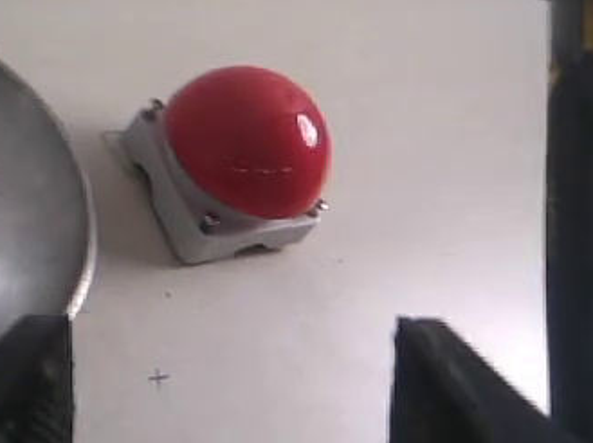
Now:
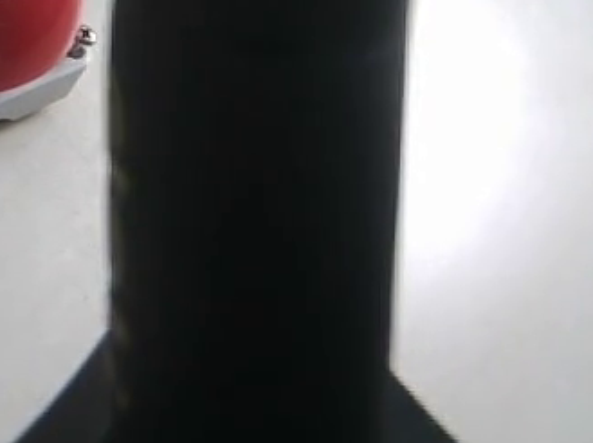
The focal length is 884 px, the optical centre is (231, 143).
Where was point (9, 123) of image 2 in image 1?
[265, 250]
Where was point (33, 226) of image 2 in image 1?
[271, 313]
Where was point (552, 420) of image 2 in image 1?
out of view
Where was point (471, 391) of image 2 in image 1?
out of view
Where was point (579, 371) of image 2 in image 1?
out of view
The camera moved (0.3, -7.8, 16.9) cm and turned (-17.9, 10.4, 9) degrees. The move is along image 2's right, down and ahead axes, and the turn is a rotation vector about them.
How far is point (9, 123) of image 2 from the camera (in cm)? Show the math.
In image 1: (265, 250)
Lens distortion: small
Corrected for the turn = (265, 250) rotated by (17.9, -10.4, -9) degrees = (97, -23)
Parallax in y = -23 - 123 = -146 px
Pixels from centre = -23 - 143 = -166 px
Depth = (focal length * move down - pixels from centre * move ahead) / parallax = (884 * (-7.8) - (-166) * 16.9) / (-146) = (-6895.2 - (-2805.4)) / (-146) = -4089.8 / (-146) = 28.0 cm
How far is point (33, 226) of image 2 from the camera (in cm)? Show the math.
In image 1: (271, 313)
Lens distortion: small
Corrected for the turn = (271, 313) rotated by (17.9, -10.4, -9) degrees = (114, 39)
Parallax in y = 39 - 226 = -187 px
Pixels from centre = 39 - 143 = -104 px
Depth = (focal length * move down - pixels from centre * move ahead) / parallax = (884 * (-7.8) - (-104) * 16.9) / (-187) = (-6895.2 - (-1757.6)) / (-187) = -5137.6 / (-187) = 27.5 cm
